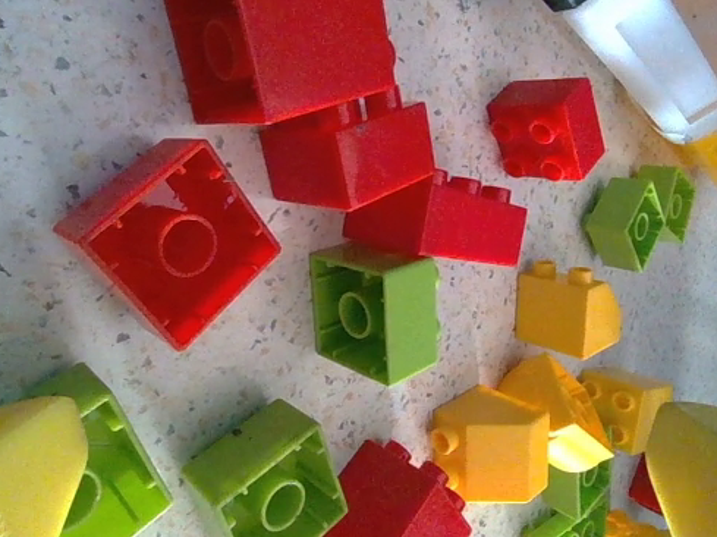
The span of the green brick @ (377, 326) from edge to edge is 36 mm.
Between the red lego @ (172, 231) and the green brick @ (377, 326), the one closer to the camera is the red lego.
